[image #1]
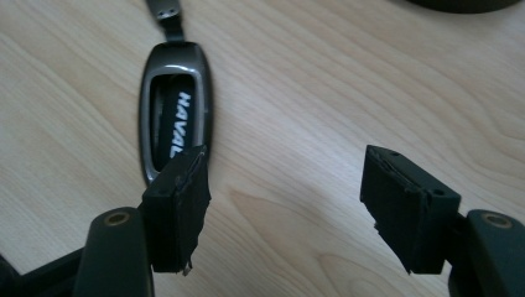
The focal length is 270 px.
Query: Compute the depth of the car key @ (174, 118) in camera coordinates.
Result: Approx. 148 mm.
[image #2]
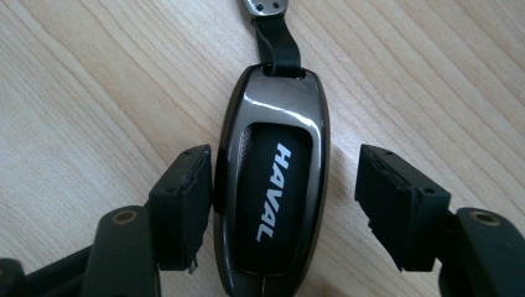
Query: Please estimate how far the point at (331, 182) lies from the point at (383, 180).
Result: Approx. 38 mm.
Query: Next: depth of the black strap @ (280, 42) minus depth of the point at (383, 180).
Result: Approx. 23 mm.
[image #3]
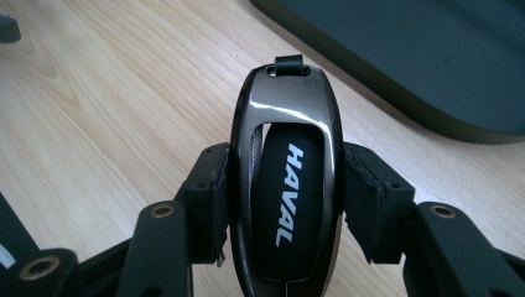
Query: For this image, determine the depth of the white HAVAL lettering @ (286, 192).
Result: Approx. 84 mm.
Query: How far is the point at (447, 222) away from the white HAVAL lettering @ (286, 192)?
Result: Approx. 42 mm.
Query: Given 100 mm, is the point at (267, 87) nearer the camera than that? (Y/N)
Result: Y.
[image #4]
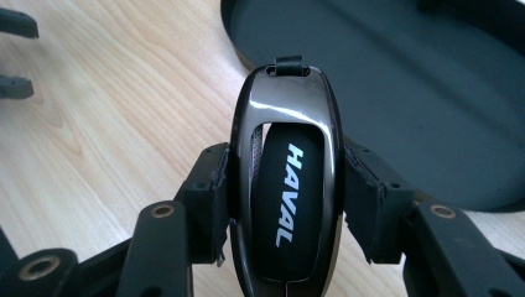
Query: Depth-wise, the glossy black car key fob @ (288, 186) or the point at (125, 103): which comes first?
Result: The glossy black car key fob @ (288, 186).
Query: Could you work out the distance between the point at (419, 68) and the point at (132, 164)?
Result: Approx. 261 mm.
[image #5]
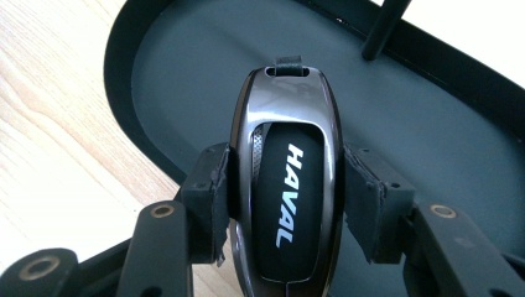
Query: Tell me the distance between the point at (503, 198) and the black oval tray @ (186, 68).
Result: Approx. 221 mm.
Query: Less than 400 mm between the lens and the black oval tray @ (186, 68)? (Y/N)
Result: Y.
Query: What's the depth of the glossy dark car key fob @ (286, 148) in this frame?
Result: Approx. 84 mm.
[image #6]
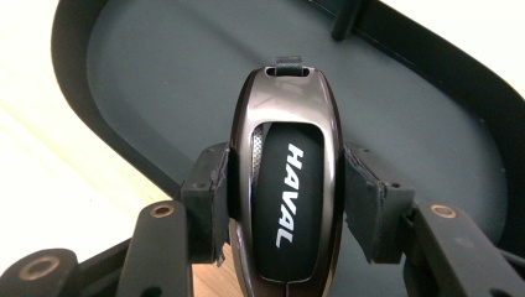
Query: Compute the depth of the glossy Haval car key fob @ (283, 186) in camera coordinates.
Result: Approx. 84 mm.
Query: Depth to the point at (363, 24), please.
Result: Approx. 169 mm.
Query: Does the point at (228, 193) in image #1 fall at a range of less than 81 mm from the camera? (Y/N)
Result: N.
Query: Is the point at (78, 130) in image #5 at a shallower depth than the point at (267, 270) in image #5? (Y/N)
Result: N.
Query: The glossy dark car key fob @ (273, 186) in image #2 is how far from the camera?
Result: Approx. 99 mm.
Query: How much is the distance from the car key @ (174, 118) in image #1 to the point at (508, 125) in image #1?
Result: Approx. 193 mm.
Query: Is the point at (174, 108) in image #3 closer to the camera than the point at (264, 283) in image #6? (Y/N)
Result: N.
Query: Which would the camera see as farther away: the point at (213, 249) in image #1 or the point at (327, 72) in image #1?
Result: The point at (327, 72) in image #1.
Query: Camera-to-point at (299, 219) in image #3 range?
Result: Approx. 84 mm.
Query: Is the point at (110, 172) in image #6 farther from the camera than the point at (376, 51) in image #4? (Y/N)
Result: N.
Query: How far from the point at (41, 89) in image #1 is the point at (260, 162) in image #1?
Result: Approx. 144 mm.
